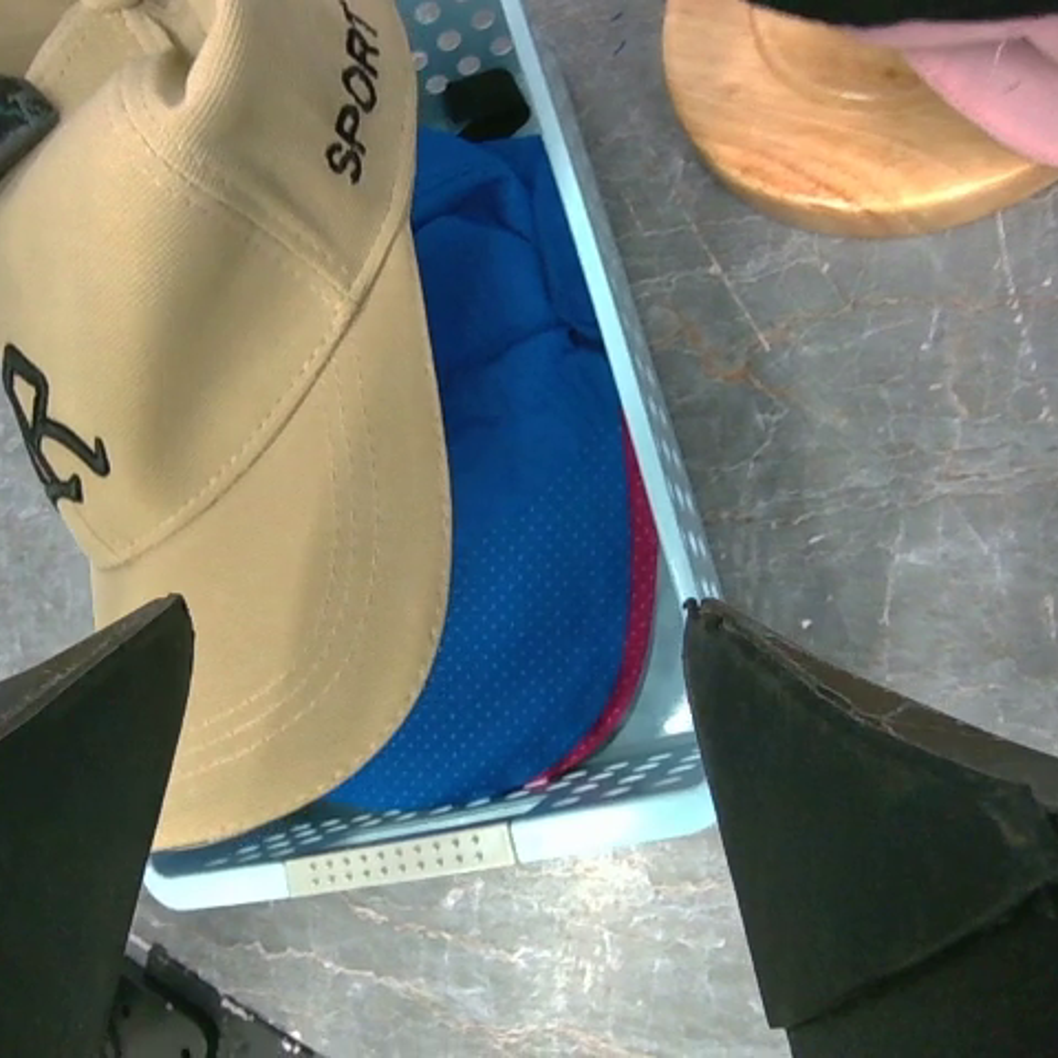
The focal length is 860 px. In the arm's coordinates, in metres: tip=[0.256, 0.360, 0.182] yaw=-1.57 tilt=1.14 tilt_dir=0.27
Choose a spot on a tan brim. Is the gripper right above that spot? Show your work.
Tan brim: pixel (309, 574)
Spot straight below the gripper: (686, 657)
Error right in the picture ≈ -0.051 m
Error up in the picture ≈ 0.016 m
Picture right, in the arm's axes = (cos(yaw), sin(yaw)) = (cos(-1.57), sin(-1.57)) = (0.001, -1.000)
Picture up, in the arm's axes = (-sin(yaw), cos(yaw)) = (1.000, 0.001)
Move = error right × picture right + error up × picture up = -0.051 × (0.001, -1.000) + 0.016 × (1.000, 0.001) = (0.016, 0.051) m
Target = tip + move = (0.256, 0.360) + (0.016, 0.051) = (0.272, 0.411) m
Distance to move = √(0.016² + 0.051²) = 0.053 m
Lined up (within 0.02 m)? 0.053 ≥ 0.02, so no
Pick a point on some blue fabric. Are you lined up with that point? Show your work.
Blue fabric: pixel (521, 682)
Spot straight below the gripper: (686, 657)
Error right in the picture ≈ -0.046 m
Error up in the picture ≈ -0.009 m
Picture right, in the arm's axes = (cos(yaw), sin(yaw)) = (cos(-1.57), sin(-1.57)) = (0.001, -1.000)
Picture up, in the arm's axes = (-sin(yaw), cos(yaw)) = (1.000, 0.001)
Move = error right × picture right + error up × picture up = -0.046 × (0.001, -1.000) + (-0.009) × (1.000, 0.001) = (-0.009, 0.046) m
Target = tip + move = (0.256, 0.360) + (-0.009, 0.046) = (0.247, 0.406) m
Distance to move = √((-0.009)² + 0.046²) = 0.047 m
Lined up (within 0.02 m)? 0.047 ≥ 0.02, so no
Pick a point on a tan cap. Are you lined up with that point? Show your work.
Tan cap: pixel (197, 254)
Spot straight below the gripper: (686, 657)
Error right in the picture ≈ -0.056 m
Error up in the picture ≈ 0.082 m
Picture right, in the arm's axes = (cos(yaw), sin(yaw)) = (cos(-1.57), sin(-1.57)) = (0.001, -1.000)
Picture up, in the arm's axes = (-sin(yaw), cos(yaw)) = (1.000, 0.001)
Move = error right × picture right + error up × picture up = -0.056 × (0.001, -1.000) + 0.082 × (1.000, 0.001) = (0.082, 0.056) m
Target = tip + move = (0.256, 0.360) + (0.082, 0.056) = (0.338, 0.416) m
Distance to move = √(0.082² + 0.056²) = 0.099 m
Lined up (within 0.02 m)? 0.099 ≥ 0.02, so no
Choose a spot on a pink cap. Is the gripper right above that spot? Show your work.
Pink cap: pixel (1054, 87)
Spot straight below the gripper: (686, 657)
Error right in the picture ≈ 0.112 m
Error up in the picture ≈ 0.130 m
Picture right, in the arm's axes = (cos(yaw), sin(yaw)) = (cos(-1.57), sin(-1.57)) = (0.001, -1.000)
Picture up, in the arm's axes = (-sin(yaw), cos(yaw)) = (1.000, 0.001)
Move = error right × picture right + error up × picture up = 0.112 × (0.001, -1.000) + 0.130 × (1.000, 0.001) = (0.130, -0.112) m
Target = tip + move = (0.256, 0.360) + (0.130, -0.112) = (0.386, 0.248) m
Distance to move = √(0.130² + (-0.112)²) = 0.172 m
Lined up (within 0.02 m)? 0.172 ≥ 0.02, so no
